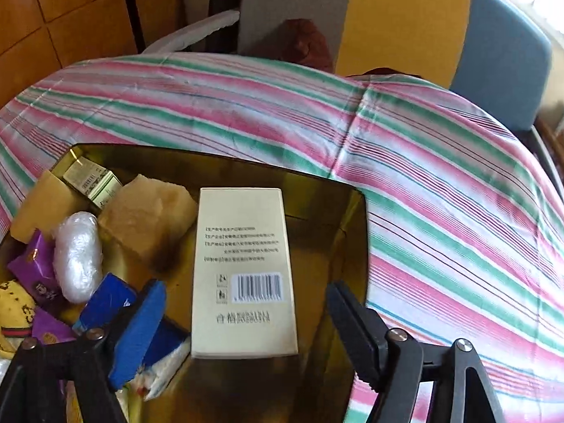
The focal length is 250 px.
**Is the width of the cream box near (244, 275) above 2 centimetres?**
Yes

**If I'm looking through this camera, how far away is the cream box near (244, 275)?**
124 millimetres

